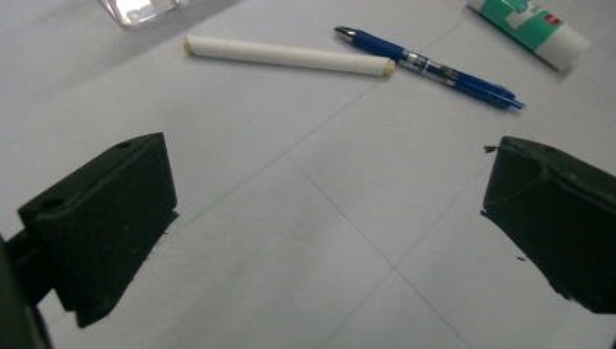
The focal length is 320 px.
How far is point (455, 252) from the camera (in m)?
0.181
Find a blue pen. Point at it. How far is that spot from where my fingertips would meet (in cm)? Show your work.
Where the fingertips would meet: pixel (322, 161), depth ≈ 10.8 cm
Blue pen: pixel (427, 67), depth ≈ 22.8 cm
Ahead = object depth - fingertip depth = 22.8 - 10.8 = 12.0 cm
Right of the fingertips ≈ 8.2 cm
Down from the fingertips ≈ -7.3 cm
Distance = √(ahead² + right² + down²) = √(12.0² + 8.2² + (-7.3)²) = 16.3 cm
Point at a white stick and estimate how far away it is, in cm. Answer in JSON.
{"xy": [289, 57], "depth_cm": 21.9}
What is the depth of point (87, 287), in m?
0.061
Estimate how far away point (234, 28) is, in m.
0.234
